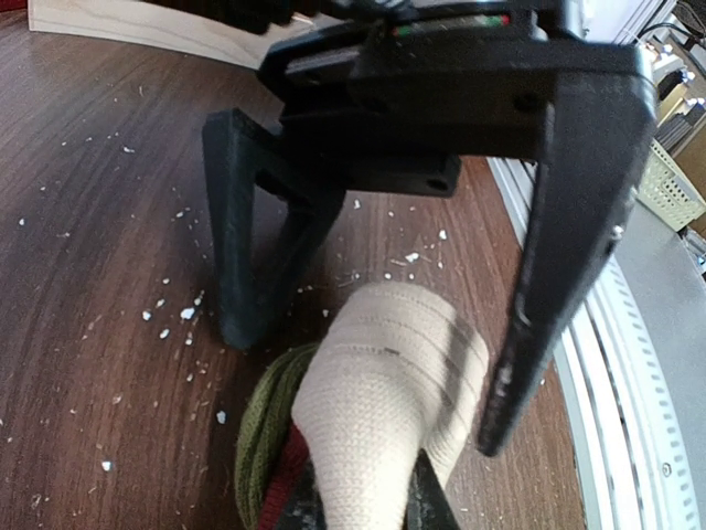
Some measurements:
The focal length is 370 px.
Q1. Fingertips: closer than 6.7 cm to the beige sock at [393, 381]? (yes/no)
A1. yes

